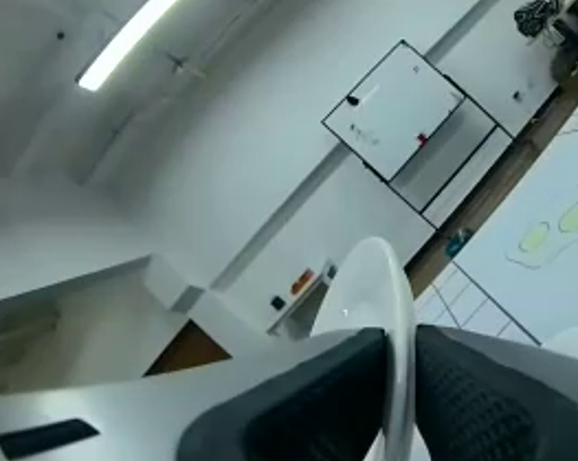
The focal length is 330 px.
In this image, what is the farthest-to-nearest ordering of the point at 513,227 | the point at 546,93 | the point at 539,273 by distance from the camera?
1. the point at 546,93
2. the point at 513,227
3. the point at 539,273

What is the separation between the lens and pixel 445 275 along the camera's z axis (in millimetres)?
501

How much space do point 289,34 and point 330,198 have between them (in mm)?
1820

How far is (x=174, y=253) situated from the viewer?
12.523 feet

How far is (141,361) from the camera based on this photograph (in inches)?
148.78

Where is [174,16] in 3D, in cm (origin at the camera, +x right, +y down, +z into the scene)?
(-119.6, -191.2, 281.0)

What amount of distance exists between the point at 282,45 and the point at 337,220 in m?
1.953

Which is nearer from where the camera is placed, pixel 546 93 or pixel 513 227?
pixel 513 227

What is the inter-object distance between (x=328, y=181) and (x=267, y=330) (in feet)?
5.092

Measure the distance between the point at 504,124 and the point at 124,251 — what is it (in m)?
4.115

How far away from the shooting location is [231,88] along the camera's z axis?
135.02 inches

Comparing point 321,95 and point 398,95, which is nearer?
point 398,95

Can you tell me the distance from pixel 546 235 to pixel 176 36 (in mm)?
3619

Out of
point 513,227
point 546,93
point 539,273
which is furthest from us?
point 546,93

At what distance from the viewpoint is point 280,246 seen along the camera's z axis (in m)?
3.592

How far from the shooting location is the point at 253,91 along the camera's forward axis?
337.7 cm

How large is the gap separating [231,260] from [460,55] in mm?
3287

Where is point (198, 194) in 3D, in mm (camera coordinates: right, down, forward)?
(-961, -364, 3664)

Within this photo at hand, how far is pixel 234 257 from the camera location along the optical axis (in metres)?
3.676

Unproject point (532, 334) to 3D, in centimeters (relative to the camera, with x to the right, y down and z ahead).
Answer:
(19.8, 10.1, 23.3)

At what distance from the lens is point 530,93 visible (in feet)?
8.862

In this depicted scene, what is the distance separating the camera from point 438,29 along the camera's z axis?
2798mm

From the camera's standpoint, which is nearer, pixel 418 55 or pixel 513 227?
pixel 513 227
